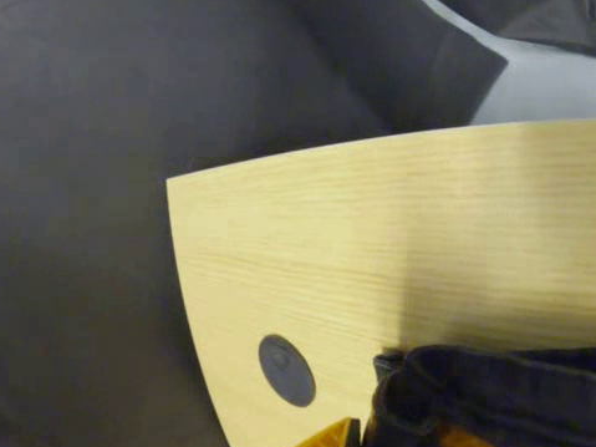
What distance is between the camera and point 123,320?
11.04 inches

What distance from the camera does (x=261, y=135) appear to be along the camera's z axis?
0.355m

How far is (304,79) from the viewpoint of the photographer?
377mm

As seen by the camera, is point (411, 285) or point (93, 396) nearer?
point (411, 285)

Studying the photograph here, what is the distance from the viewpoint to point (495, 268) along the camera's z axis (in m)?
0.122

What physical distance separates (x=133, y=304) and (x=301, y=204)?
0.180m

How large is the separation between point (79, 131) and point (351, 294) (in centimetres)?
24.1

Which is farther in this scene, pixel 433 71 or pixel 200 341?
pixel 433 71

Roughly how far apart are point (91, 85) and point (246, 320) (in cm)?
23.1

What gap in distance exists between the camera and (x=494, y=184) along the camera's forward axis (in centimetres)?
11.9

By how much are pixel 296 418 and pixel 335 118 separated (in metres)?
0.314

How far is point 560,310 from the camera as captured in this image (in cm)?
10.6

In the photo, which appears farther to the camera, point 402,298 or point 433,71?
point 433,71

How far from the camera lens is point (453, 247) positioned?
0.134 metres

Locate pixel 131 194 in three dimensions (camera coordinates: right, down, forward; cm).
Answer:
(-13.1, -2.7, 29.2)

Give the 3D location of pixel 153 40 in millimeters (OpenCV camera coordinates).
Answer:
(-129, -171, 287)

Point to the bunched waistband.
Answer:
(406, 395)

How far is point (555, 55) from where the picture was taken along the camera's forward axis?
2.171ft

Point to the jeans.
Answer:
(549, 409)
